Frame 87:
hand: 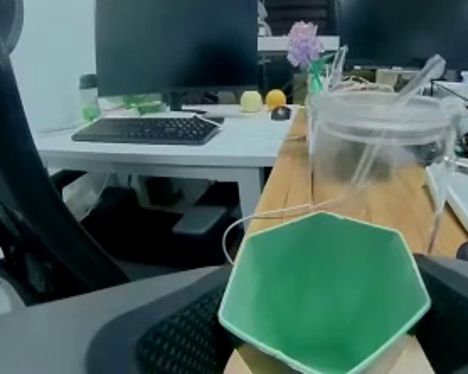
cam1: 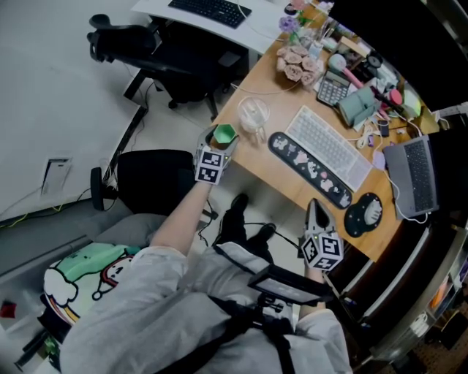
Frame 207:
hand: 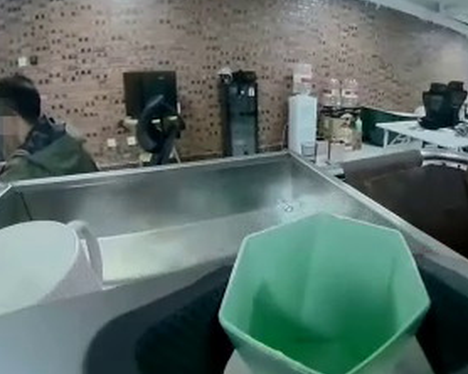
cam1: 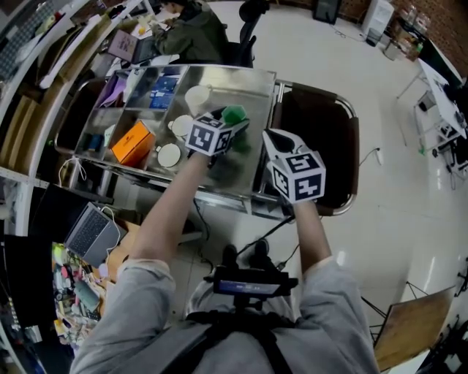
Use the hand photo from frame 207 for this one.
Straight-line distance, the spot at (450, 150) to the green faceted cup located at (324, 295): 41.9 cm.
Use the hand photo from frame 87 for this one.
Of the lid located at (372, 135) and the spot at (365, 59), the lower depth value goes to the lid located at (372, 135).
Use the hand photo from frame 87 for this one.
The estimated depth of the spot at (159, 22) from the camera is 72.8 cm.
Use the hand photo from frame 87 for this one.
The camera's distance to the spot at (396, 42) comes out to 48.8 cm.
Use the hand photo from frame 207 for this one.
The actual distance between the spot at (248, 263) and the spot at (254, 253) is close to 0.4 cm.
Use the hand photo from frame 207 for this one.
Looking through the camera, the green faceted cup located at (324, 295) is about 10.7 cm away.
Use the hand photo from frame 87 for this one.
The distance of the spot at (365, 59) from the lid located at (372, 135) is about 58.4 cm.
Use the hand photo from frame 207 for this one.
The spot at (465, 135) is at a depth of 145.7 cm.
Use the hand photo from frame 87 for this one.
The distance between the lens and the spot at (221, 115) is 85.1 cm.
